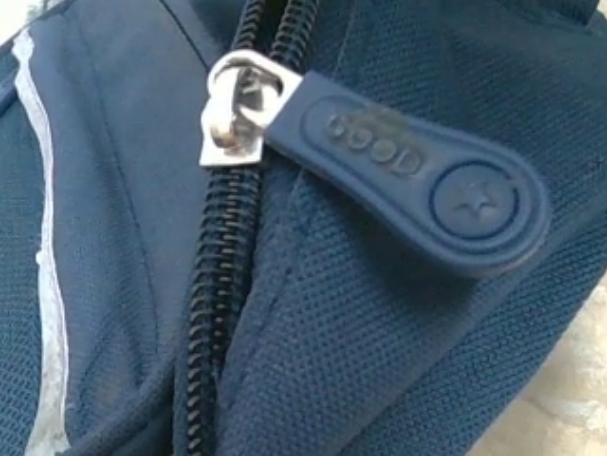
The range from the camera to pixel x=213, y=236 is 10 cm.
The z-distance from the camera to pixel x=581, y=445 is 21 cm.
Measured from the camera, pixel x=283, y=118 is 10 cm away.
